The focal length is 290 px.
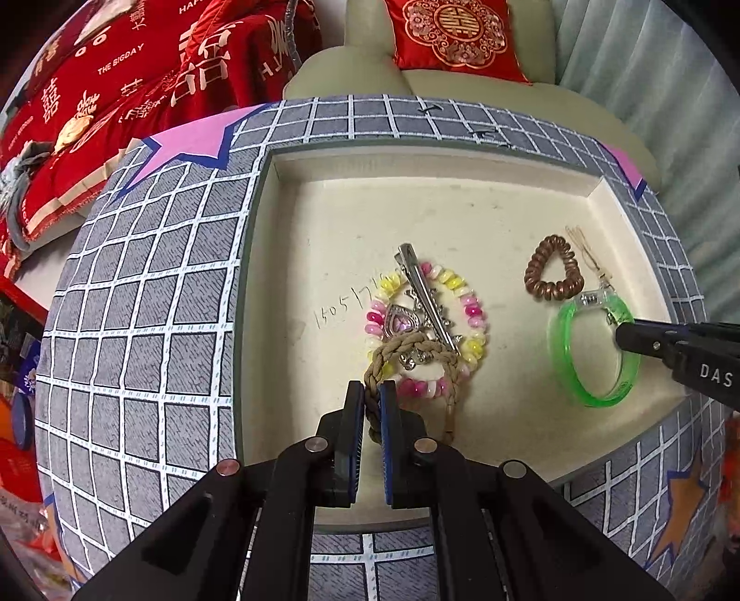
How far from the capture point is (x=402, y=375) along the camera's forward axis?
13.4cm

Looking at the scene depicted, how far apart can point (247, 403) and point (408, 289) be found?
0.322ft

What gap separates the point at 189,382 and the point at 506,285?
19.4 cm

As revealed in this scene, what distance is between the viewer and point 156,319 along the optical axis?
0.147 m

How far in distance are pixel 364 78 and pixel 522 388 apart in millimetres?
563

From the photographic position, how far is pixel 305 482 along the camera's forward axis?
0.060 m

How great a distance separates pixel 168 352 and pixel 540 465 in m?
0.225

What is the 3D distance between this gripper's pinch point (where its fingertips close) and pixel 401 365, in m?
0.018

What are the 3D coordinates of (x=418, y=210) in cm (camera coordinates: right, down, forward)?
(3.0, -7.0, 17.9)

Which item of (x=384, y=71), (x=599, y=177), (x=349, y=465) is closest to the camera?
(x=349, y=465)

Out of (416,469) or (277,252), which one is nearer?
(416,469)

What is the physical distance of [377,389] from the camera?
0.126 m

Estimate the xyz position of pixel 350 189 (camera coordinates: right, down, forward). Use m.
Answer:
(-0.016, -0.088, 0.184)

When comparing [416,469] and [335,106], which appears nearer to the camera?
[416,469]

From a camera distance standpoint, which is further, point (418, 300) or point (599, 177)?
point (599, 177)

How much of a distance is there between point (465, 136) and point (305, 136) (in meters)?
0.149

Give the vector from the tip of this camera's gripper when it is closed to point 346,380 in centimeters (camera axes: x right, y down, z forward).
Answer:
(-1.3, -0.3, 0.6)

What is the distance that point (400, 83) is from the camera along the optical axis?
1.460 ft

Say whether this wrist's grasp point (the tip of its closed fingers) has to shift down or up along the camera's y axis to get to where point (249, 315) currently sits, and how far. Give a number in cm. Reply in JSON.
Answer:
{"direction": "up", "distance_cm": 3.5}

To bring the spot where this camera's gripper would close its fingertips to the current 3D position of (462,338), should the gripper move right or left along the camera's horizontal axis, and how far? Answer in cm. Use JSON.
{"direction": "right", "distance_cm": 4.6}

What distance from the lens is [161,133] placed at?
23.9 centimetres

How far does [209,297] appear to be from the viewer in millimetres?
153

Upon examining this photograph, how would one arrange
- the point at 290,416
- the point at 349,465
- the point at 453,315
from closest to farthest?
1. the point at 349,465
2. the point at 290,416
3. the point at 453,315

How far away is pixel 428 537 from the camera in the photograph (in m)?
0.109

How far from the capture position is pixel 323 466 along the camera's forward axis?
0.232ft

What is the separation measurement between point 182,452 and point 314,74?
59.5 centimetres

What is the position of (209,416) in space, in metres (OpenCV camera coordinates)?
(-0.088, 0.054, 0.128)
